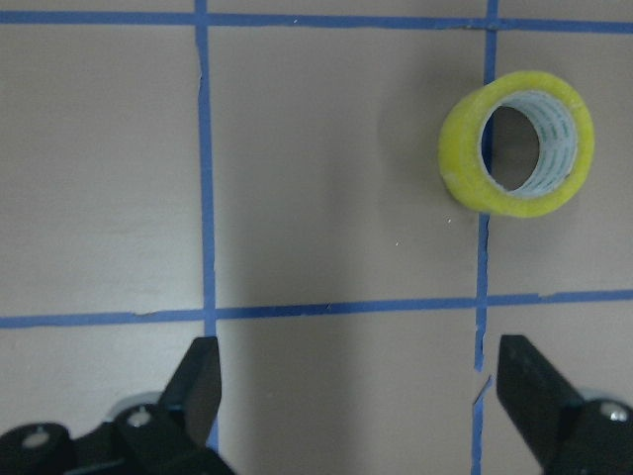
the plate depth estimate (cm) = No plate visible
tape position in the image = (x=457, y=169)
